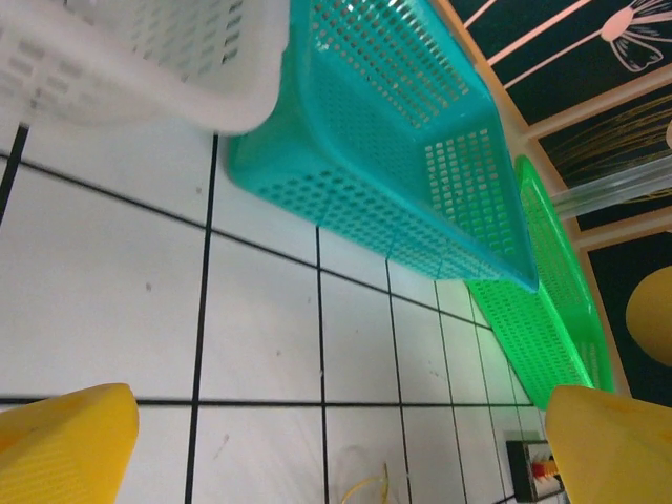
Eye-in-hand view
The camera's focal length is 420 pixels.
<question>What is the up/down distance the TCP must travel in the tool frame to align with the white basket near (x=89, y=62)?</question>
<answer>69 mm up</answer>
<question>If I wanted my jaws lined up with the teal basket near (x=381, y=147), how far would I slide sideways?</question>
<answer>50 mm right</answer>
<question>remaining gripper advance to the teal basket near (x=381, y=147)?</question>
<answer>About 404 mm</answer>
<question>Horizontal alignment with the white basket near (x=89, y=62) requires moving which way, left or right?</question>
<answer>Left</answer>
